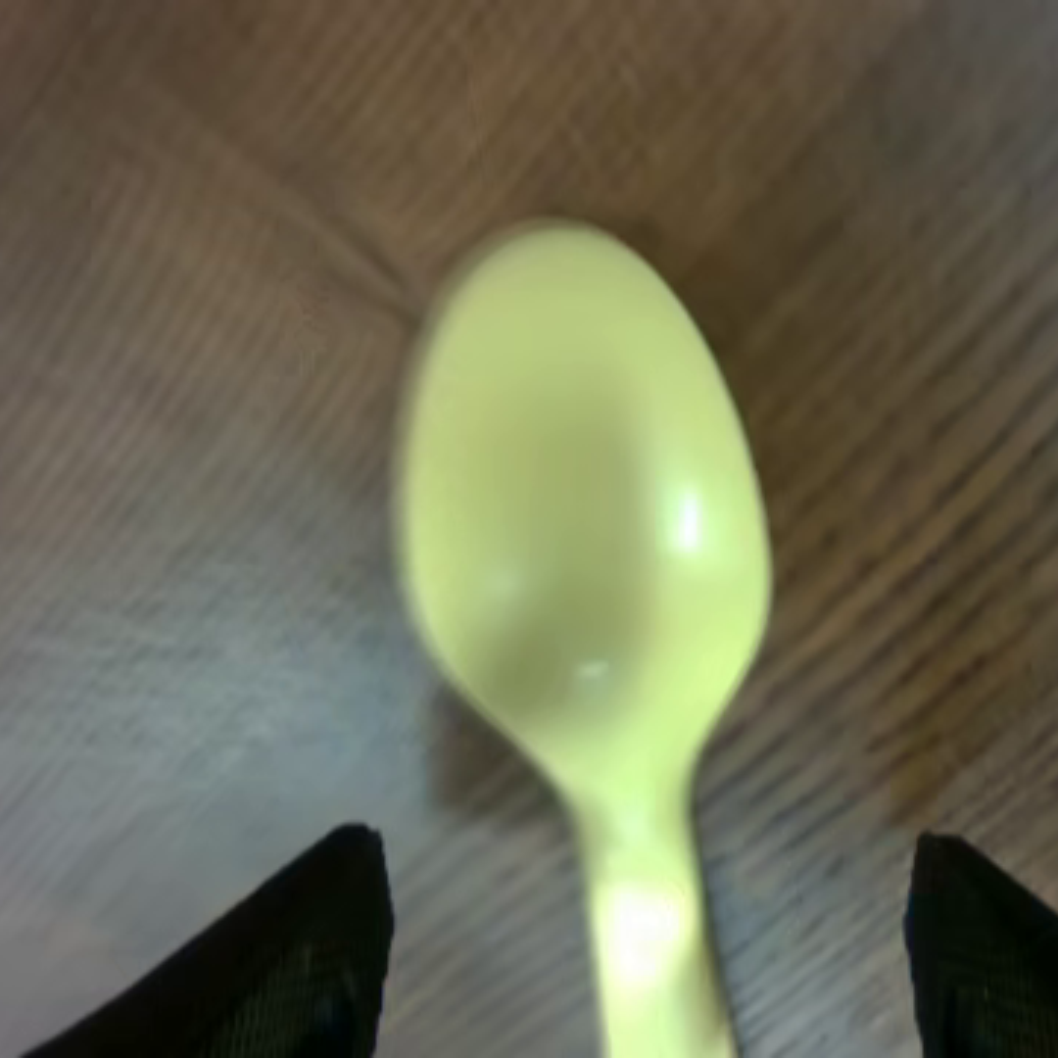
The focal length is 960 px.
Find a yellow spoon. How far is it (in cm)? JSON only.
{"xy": [586, 568], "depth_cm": 8.9}
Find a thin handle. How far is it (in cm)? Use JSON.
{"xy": [659, 980], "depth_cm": 10.7}
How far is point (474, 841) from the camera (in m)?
0.107
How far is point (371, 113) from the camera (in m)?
0.087
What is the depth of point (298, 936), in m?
0.072
